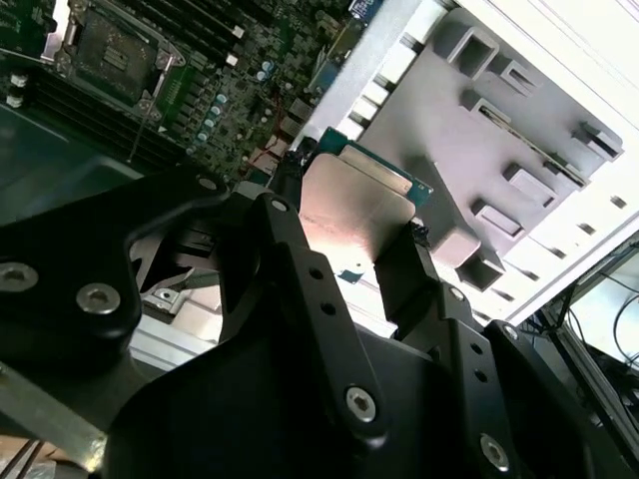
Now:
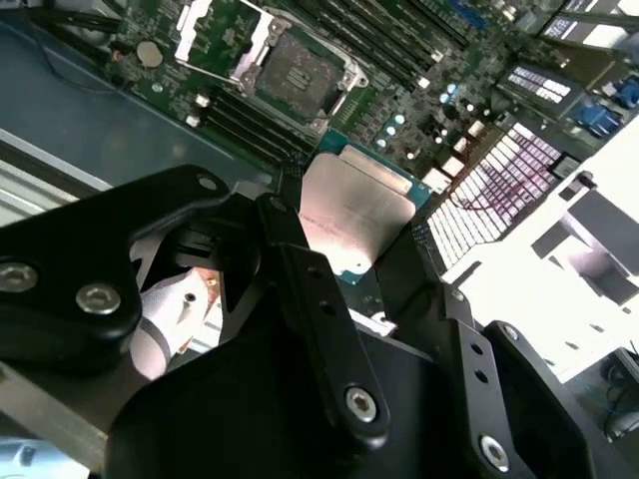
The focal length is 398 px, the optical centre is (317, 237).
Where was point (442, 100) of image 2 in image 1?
[260, 78]
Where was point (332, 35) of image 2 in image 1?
[139, 13]
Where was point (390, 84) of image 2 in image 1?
[209, 63]
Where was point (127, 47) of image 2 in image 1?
out of view
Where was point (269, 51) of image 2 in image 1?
[78, 30]
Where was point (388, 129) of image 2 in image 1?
[213, 109]
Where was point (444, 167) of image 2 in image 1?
[268, 147]
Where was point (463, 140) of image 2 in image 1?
[287, 119]
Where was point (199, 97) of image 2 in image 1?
[13, 77]
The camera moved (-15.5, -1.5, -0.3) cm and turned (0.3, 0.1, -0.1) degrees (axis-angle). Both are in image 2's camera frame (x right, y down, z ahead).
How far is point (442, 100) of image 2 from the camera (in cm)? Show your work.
Match in image 1: (260, 78)
Lens distortion: small
With the camera's turn undone = (260, 78) rotated by (-0.3, -0.1, 0.1) degrees = (260, 80)
Disparity in x = 260 - 442 = -182 px
Pixels from centre = 260 - 317 = -57 px
Depth = (focal length * move right - pixels from centre * move ahead) / disparity = (398 * (-15.5) - (-57) * (-0.3)) / (-182) = (-6169 - 17.1) / (-182) = -6186.1 / (-182) = 34.0 cm
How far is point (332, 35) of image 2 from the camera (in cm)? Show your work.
Match in image 1: (139, 13)
Lens distortion: small
With the camera's turn undone = (139, 13) rotated by (-0.3, -0.1, 0.1) degrees = (139, 15)
Disparity in x = 139 - 332 = -193 px
Pixels from centre = 139 - 317 = -178 px
Depth = (focal length * move right - pixels from centre * move ahead) / disparity = (398 * (-15.5) - (-178) * (-0.3)) / (-193) = (-6169 - 53.4) / (-193) = -6222.4 / (-193) = 32.2 cm
